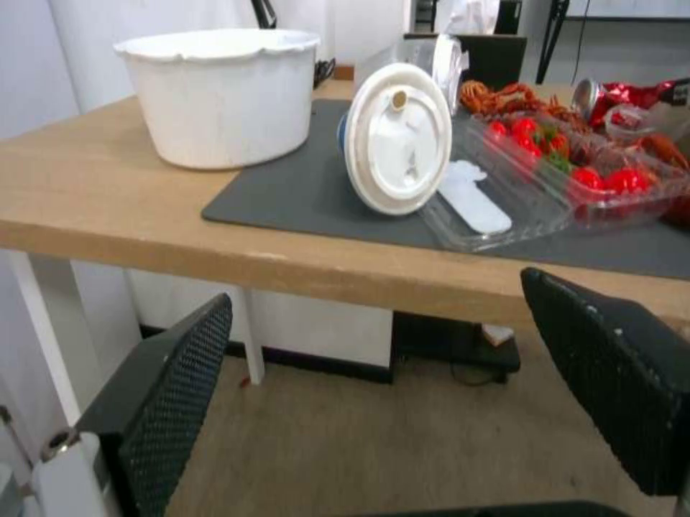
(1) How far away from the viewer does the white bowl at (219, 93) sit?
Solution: Around 13.2 in.
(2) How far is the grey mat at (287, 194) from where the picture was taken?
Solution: That's 13.2 in.
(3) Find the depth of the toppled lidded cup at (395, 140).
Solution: 10.5 in, roughly.
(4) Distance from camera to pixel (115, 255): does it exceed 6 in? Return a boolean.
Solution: true
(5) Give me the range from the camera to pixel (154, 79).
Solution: About 13.2 in from the camera.
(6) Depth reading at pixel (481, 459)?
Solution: Its depth is about 37.8 in.
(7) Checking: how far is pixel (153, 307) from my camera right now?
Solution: 47.4 in from the camera.
